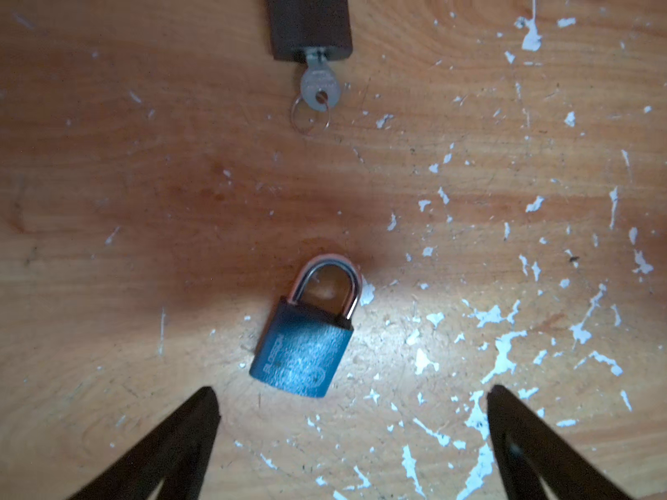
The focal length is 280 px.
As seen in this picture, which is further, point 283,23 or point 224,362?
point 224,362

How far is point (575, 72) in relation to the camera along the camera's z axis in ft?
0.439

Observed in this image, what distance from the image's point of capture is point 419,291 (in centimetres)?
14.6

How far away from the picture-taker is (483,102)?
0.430 feet

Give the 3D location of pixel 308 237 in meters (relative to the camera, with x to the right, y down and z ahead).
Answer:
(-0.011, -0.006, 0.133)

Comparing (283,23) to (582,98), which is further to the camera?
(582,98)

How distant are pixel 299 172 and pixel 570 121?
0.472 ft

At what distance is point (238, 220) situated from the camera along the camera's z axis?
12.8cm

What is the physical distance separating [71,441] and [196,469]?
9.4 centimetres

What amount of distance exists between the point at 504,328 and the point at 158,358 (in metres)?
0.179

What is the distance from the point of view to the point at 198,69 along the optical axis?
0.377 feet

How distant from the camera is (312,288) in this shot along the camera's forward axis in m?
0.138

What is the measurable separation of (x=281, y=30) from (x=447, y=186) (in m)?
0.096

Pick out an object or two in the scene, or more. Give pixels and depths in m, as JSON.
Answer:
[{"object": "blue padlock", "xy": [303, 346], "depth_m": 0.128}]

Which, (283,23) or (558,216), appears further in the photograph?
(558,216)

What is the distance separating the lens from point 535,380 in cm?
16.6

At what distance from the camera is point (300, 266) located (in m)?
0.136

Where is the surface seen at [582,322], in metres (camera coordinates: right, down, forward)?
(0.153, 0.041, 0.163)
